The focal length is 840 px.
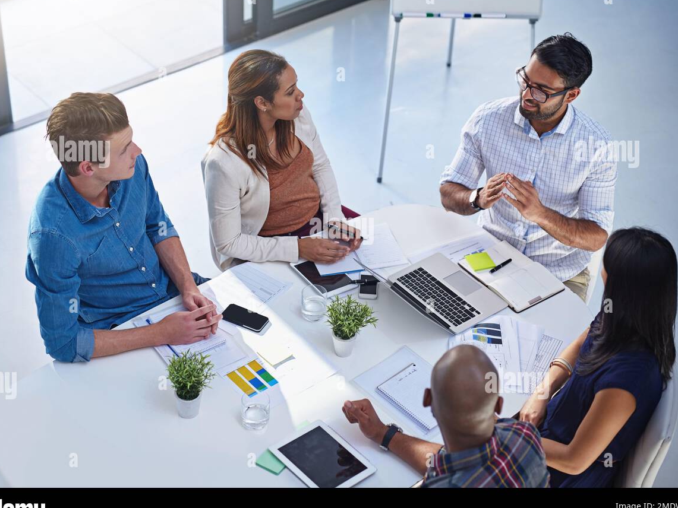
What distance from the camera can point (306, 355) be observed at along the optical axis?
256cm

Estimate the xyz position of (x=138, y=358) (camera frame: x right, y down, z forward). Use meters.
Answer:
(-0.60, 0.31, 2.50)

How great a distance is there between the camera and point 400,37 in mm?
5875

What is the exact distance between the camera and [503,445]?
196cm

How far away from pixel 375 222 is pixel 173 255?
2.46 ft

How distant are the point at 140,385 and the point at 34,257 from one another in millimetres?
484

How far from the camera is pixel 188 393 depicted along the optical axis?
229 centimetres

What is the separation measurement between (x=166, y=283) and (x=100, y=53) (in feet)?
10.3

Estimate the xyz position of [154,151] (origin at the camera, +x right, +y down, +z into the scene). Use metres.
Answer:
(-1.05, -0.58, 4.77)

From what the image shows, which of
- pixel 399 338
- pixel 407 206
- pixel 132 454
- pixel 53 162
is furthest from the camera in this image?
pixel 53 162

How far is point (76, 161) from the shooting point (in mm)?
2478

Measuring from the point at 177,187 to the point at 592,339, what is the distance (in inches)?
109

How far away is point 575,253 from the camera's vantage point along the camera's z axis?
323cm

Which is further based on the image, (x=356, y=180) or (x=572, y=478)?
(x=356, y=180)

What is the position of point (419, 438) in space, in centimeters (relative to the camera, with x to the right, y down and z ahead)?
(22, 51, 232)

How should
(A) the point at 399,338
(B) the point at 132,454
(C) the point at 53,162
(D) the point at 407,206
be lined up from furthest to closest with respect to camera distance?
(C) the point at 53,162 > (D) the point at 407,206 > (A) the point at 399,338 > (B) the point at 132,454

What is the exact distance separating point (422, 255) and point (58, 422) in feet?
4.40

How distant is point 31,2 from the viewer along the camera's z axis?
610 centimetres

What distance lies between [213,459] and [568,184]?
1.69 m

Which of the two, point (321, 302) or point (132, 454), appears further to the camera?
point (321, 302)

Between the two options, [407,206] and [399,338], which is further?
[407,206]

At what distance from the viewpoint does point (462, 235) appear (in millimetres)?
3069

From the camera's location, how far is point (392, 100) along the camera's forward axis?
5279mm
